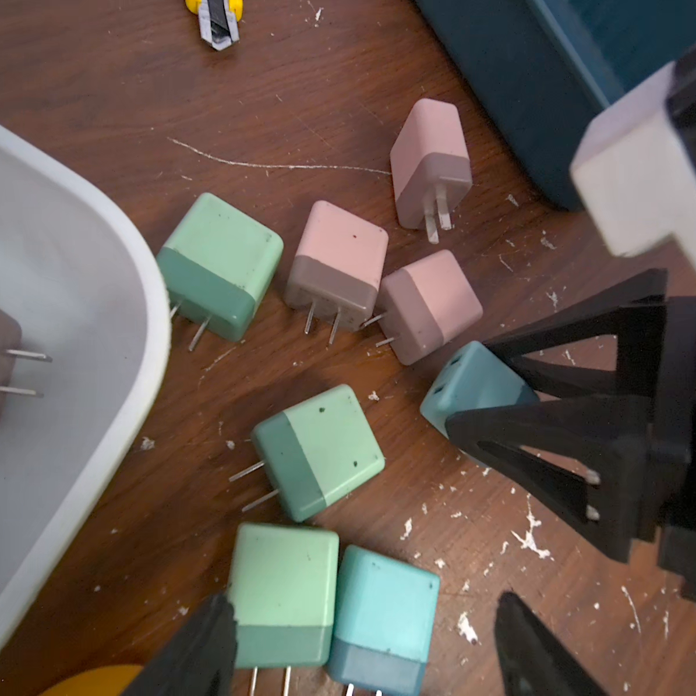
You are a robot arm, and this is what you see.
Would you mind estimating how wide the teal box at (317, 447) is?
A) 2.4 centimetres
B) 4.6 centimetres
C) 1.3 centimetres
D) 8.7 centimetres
B
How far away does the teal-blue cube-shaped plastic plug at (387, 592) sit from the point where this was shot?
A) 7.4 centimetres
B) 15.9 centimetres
B
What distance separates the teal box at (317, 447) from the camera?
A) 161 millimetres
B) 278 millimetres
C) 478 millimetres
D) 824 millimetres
A
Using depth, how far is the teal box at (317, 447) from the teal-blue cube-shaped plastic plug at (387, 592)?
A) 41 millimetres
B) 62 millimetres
B
